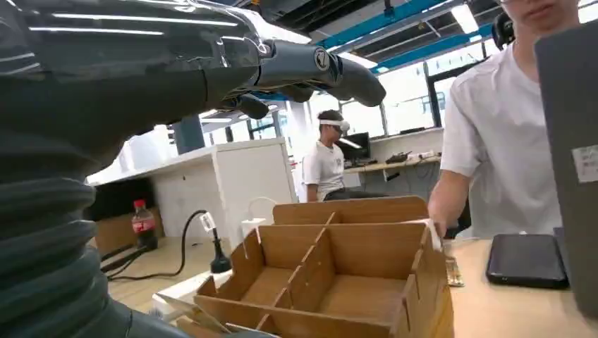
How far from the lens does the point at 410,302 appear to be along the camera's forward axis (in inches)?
7.88

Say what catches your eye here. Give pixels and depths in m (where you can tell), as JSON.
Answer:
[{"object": "box", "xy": [352, 274], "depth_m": 0.312}, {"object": "dark phone", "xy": [526, 258]}]

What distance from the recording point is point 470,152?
2.225 ft

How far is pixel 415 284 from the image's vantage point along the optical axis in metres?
0.208

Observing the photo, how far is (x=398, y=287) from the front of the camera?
28.0cm

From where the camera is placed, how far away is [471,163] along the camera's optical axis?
2.226ft

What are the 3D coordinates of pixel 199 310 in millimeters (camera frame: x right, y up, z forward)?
(-95, -126, 271)

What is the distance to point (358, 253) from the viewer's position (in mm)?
303

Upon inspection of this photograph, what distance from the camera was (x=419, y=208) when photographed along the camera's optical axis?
0.921 ft

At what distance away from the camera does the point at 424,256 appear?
0.224 metres

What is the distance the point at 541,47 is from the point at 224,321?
346mm

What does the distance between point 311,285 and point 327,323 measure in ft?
0.247

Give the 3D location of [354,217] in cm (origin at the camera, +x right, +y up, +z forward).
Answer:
(5.4, -5.0, 32.6)
